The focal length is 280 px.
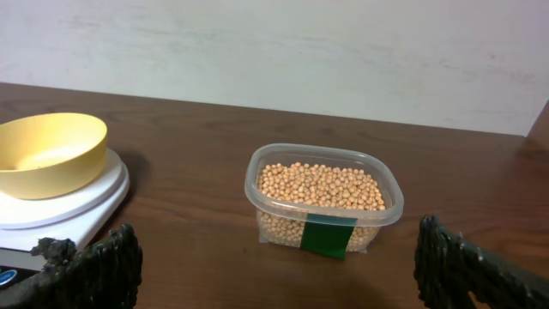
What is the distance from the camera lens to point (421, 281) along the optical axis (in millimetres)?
87

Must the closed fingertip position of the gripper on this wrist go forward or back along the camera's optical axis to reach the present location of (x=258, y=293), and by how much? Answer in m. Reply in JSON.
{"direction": "forward", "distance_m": 0.160}

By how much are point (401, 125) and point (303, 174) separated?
40.6 centimetres

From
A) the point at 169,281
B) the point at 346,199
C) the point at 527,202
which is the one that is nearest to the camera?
the point at 169,281

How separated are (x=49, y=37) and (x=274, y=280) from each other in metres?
0.636

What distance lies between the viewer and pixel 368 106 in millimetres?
622

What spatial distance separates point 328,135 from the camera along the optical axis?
54.5cm

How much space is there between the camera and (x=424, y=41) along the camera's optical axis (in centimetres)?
55.1

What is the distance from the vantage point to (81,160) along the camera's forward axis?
273 mm

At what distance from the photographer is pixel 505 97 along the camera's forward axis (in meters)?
0.608

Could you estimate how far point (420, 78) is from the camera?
58.9cm

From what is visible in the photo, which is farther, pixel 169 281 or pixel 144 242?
pixel 144 242

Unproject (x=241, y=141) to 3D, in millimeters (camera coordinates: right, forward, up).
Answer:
(-53, 489, 21)

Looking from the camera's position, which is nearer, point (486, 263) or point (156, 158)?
point (486, 263)

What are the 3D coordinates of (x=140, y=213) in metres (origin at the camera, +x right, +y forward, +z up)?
(-0.156, 0.328, -0.071)

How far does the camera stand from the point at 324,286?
10.43 inches

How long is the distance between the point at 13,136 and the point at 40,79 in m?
0.380

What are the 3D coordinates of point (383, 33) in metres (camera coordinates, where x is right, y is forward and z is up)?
(0.219, 0.544, 0.234)

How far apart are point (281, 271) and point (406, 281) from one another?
12.4 centimetres

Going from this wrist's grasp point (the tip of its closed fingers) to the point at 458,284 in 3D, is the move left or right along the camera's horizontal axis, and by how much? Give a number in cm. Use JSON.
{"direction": "right", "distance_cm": 4.7}

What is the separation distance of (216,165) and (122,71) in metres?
0.341

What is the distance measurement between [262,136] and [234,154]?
0.264 feet

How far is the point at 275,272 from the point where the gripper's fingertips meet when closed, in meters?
0.197

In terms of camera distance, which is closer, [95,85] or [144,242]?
[144,242]

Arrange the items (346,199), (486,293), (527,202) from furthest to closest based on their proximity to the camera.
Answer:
1. (527,202)
2. (346,199)
3. (486,293)

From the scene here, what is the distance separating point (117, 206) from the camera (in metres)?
0.314

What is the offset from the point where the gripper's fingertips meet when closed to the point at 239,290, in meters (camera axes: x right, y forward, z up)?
(-0.029, 0.161, -0.092)
